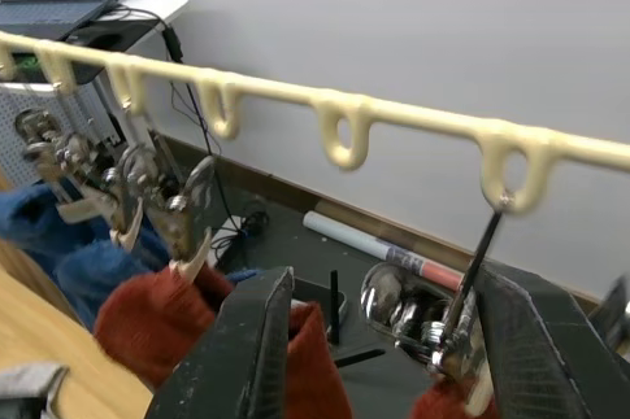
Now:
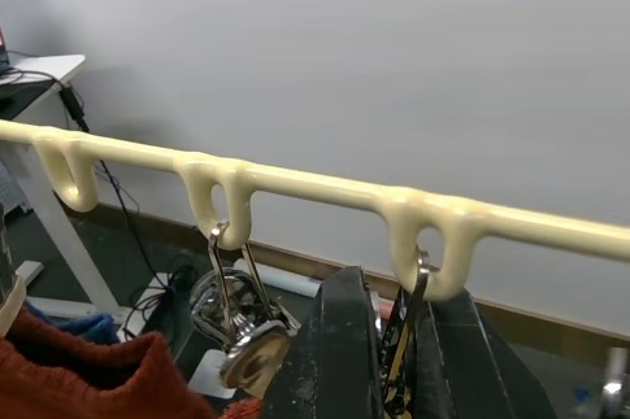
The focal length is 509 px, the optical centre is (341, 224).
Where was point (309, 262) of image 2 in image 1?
[375, 221]
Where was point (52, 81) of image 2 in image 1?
[157, 20]
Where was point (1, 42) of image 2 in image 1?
out of view
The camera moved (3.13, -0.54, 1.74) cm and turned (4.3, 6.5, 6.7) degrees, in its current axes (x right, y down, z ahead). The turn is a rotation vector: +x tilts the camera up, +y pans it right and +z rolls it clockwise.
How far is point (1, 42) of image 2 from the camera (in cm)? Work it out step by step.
In image 1: out of view, so can't triangulate
Depth by eye ≈ 98.6 cm
